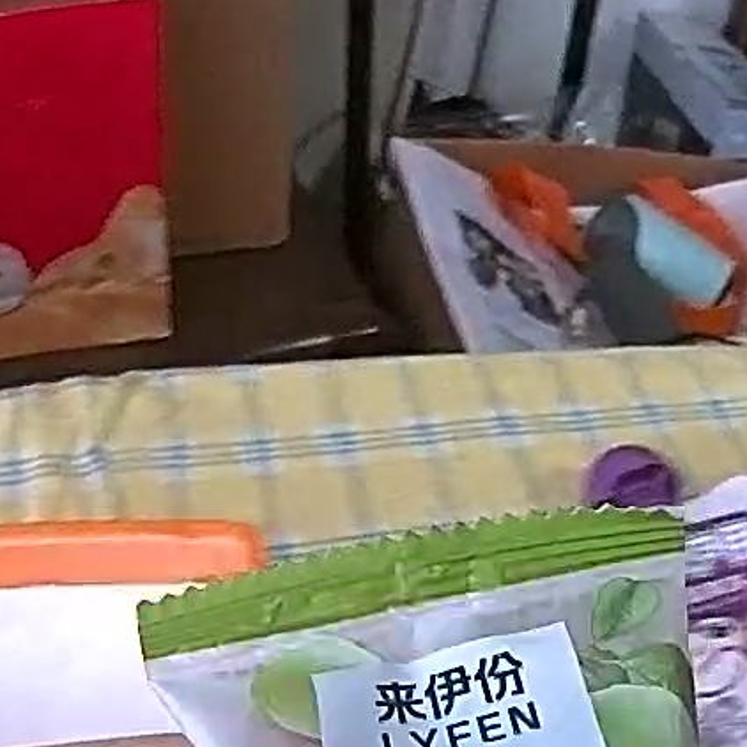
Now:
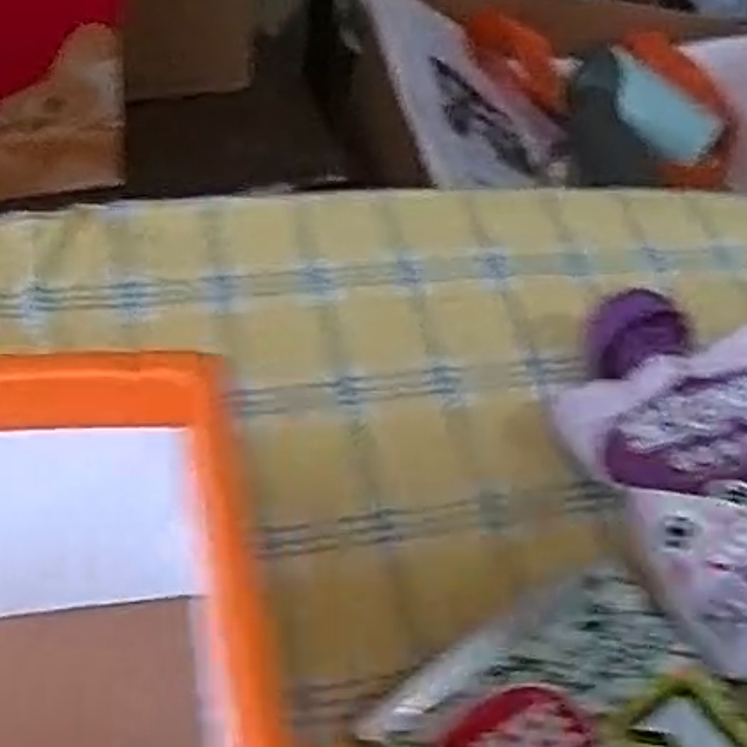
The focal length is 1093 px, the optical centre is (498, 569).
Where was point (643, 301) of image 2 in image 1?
[634, 457]
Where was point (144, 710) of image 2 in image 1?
out of view
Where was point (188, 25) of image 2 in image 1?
[229, 184]
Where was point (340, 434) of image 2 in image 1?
hidden
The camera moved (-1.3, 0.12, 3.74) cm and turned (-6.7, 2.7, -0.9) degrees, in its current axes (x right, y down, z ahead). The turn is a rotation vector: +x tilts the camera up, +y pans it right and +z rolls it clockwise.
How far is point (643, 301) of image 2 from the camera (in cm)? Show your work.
Same point in image 1: (634, 457)
Lens distortion: small
With the camera's turn undone = (634, 457) rotated by (6.7, -2.7, 0.9) degrees = (587, 328)
Shift in x = 587 − 643 = -56 px
Pixels from centre = 587 − 498 = 89 px
Depth = (focal length × move right − pixels from centre × move ahead) ÷ shift = (1093 × (-1.3) − 89 × 3.74) ÷ (-56) = (-1420.9 − 332.86) ÷ (-56) = -1753.76 ÷ (-56) = 31.3 cm
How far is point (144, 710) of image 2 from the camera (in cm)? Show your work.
Same point in image 1: out of view, so can't triangulate
Estimated depth ≈ 23.7 cm
